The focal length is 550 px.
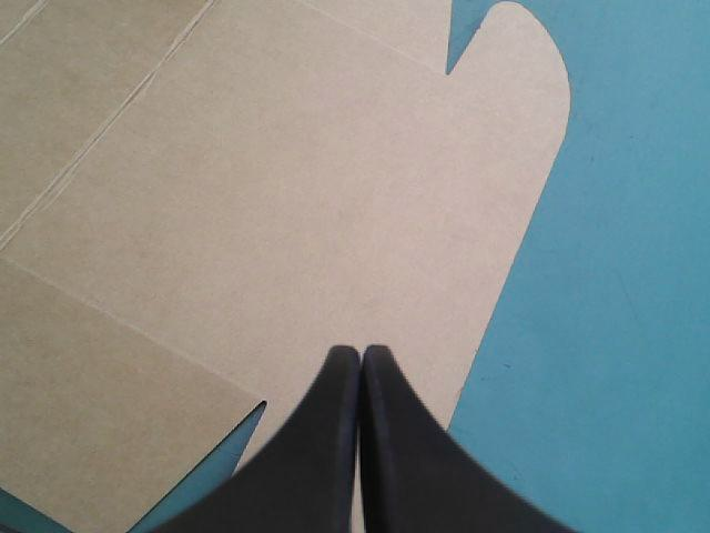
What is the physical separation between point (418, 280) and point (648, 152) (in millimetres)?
219

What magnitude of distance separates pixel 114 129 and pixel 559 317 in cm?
31.9

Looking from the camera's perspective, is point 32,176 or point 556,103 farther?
point 556,103

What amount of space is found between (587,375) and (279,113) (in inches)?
10.66

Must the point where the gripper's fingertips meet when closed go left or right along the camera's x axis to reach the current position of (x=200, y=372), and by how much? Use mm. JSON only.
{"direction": "left", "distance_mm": 89}

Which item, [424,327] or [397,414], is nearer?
[397,414]

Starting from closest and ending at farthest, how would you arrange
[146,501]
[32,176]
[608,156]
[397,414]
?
1. [397,414]
2. [146,501]
3. [32,176]
4. [608,156]

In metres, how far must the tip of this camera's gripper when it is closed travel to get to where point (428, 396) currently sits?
0.220

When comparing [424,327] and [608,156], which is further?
[608,156]

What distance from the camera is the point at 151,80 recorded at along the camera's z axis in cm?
38.6

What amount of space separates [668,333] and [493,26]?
0.271 meters

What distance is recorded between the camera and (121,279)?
32.8 cm

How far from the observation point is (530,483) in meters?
0.319

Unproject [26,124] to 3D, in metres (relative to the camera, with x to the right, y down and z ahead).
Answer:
(-0.212, -0.075, 0.358)

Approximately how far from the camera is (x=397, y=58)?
428mm

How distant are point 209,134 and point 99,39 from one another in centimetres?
10.9

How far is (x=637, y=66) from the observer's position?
46.2 centimetres

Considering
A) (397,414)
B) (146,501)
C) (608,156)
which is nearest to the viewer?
(397,414)

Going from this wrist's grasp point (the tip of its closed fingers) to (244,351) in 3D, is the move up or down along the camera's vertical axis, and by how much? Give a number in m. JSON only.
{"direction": "down", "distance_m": 0.033}

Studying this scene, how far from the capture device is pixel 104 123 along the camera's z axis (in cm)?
36.7

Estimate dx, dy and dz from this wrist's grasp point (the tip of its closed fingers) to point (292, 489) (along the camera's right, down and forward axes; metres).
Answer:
(-0.009, -0.001, -0.054)

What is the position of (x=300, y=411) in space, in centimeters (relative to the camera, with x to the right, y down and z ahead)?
(-0.9, 2.8, 9.0)

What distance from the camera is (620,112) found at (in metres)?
0.439

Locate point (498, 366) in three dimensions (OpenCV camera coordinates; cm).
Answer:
(9.0, 7.9, 34.3)

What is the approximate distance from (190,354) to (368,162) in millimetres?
175

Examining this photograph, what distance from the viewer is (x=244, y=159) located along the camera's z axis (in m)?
0.373

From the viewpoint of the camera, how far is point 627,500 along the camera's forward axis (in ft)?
1.065
